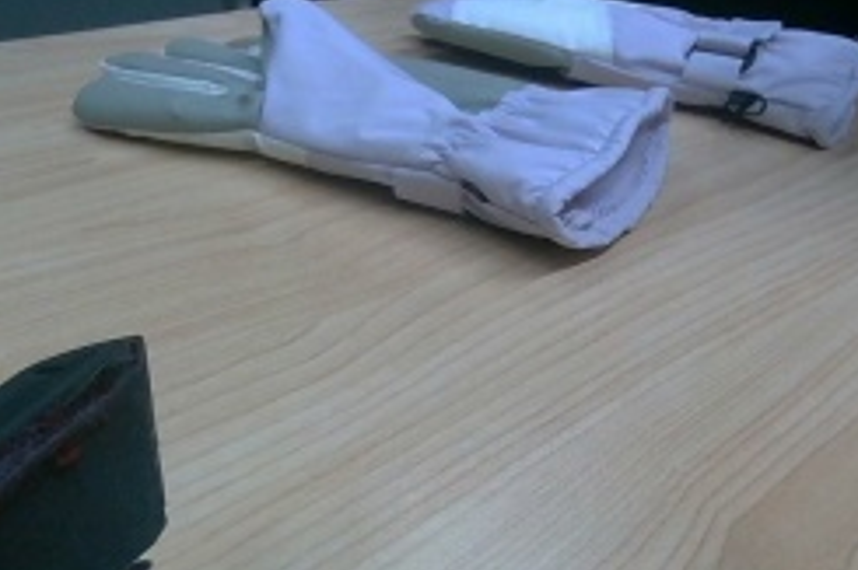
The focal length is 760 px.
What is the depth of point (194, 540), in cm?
15.8
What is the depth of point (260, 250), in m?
0.257
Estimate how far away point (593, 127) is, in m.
0.275
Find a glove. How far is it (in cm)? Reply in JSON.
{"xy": [782, 75], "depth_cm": 35.7}
